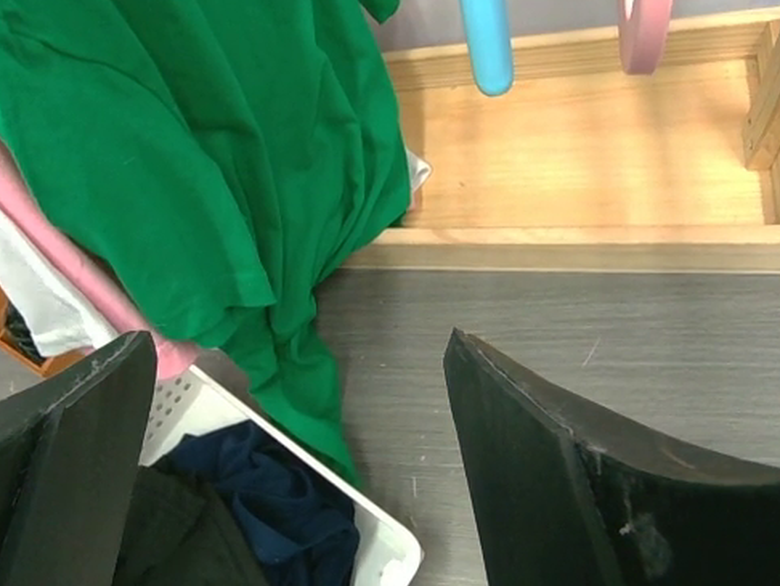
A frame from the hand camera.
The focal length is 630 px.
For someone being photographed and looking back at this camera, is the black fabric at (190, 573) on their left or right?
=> right
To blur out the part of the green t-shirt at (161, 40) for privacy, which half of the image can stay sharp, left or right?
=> right
